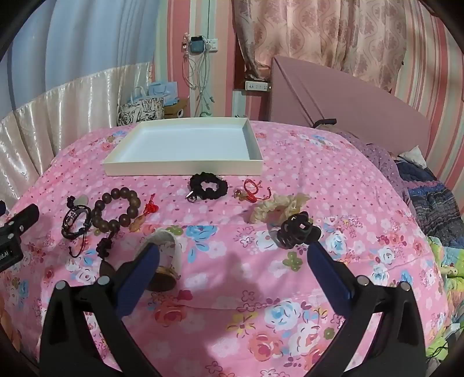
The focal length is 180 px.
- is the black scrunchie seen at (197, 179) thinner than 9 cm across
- yes
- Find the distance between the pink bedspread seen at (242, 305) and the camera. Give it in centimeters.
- around 15.9 cm
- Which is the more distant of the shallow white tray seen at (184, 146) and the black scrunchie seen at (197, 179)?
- the shallow white tray
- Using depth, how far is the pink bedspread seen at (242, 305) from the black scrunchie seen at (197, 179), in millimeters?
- around 209 mm
